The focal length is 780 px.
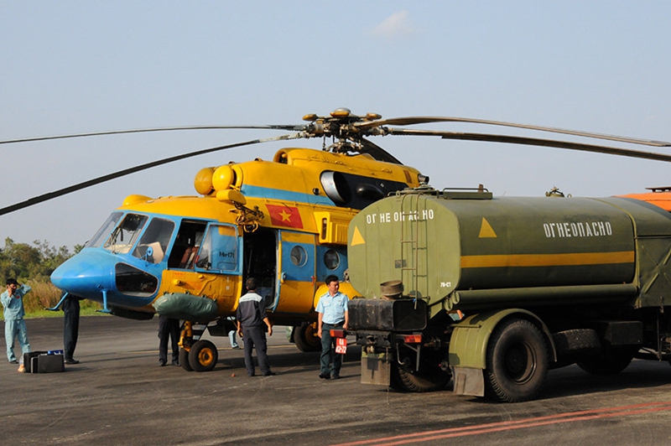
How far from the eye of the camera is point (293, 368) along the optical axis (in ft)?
50.4

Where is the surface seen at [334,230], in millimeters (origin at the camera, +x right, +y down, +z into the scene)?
(-25, 142, 15508)

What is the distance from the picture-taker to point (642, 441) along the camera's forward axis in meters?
7.94

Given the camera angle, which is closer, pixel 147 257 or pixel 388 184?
pixel 147 257

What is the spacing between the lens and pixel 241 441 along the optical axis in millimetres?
8289

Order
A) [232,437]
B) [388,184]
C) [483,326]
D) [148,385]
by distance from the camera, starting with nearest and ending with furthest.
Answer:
[232,437] < [483,326] < [148,385] < [388,184]

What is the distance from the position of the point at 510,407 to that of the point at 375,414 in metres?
1.84

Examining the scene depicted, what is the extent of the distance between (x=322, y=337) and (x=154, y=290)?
10.0 feet

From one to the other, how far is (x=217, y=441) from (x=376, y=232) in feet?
15.2

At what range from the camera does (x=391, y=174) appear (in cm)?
1700

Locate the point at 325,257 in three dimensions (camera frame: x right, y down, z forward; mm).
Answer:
(-194, 701, 15719)

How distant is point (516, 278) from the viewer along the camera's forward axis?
11125 millimetres

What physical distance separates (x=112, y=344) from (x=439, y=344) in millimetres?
12936

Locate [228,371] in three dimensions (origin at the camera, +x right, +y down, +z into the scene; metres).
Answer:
(-2.01, 2.80, 14.67)

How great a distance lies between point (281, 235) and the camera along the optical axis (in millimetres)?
14945

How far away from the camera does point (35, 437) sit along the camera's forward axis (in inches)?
348

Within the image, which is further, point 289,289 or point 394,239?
point 289,289

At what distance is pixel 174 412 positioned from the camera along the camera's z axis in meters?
10.3

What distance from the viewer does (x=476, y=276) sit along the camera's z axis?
10742 mm

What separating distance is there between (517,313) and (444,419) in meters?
2.22

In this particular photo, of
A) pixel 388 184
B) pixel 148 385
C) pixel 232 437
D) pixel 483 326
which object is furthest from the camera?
pixel 388 184

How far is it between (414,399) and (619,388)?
10.7ft

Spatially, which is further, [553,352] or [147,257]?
[147,257]
